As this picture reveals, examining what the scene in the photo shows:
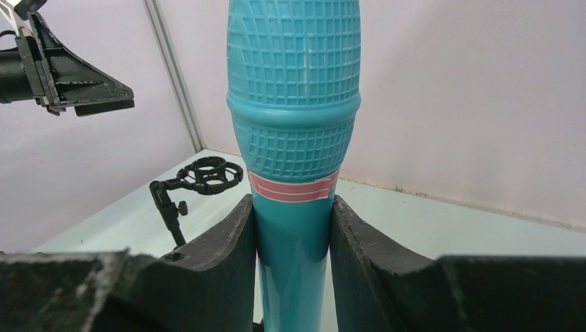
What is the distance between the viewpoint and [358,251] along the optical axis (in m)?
0.081

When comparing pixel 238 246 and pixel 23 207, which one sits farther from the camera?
pixel 23 207

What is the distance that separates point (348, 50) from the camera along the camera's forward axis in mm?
79

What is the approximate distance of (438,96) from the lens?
0.525 m

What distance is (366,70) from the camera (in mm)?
573

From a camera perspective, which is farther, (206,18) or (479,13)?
(206,18)

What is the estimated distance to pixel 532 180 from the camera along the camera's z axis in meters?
0.507

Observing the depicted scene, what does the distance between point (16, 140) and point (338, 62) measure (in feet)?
2.703

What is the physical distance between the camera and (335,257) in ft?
0.387

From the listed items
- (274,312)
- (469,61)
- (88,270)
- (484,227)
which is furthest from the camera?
(484,227)

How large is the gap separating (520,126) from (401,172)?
22.4 centimetres

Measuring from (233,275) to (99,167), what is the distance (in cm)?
85.8

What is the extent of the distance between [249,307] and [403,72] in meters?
0.530

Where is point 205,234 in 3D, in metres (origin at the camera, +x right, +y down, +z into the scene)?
(-0.029, 0.021, 0.095)

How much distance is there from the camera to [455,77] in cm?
49.5

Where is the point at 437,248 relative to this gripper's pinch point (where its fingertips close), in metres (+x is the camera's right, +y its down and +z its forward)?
(0.233, 0.116, 0.337)

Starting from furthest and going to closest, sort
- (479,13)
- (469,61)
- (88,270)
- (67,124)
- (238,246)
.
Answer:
(67,124) > (469,61) > (479,13) > (238,246) > (88,270)

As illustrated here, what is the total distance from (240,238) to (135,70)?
2.868 ft

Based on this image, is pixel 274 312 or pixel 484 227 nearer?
pixel 274 312

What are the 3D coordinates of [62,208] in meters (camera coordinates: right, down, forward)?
(-0.574, 0.101, 0.725)

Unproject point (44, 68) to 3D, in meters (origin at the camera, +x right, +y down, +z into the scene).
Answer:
(-0.276, -0.109, 0.324)

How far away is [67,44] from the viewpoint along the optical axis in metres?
0.670

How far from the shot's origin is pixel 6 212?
64.1 centimetres

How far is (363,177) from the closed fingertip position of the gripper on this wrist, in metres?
0.577

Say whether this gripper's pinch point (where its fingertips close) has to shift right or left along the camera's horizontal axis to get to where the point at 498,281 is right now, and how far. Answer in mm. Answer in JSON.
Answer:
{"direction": "right", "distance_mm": 23}

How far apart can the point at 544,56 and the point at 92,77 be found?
0.605 metres

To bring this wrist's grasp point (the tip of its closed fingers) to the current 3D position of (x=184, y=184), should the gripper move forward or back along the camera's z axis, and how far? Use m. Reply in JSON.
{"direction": "forward", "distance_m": 0.269}
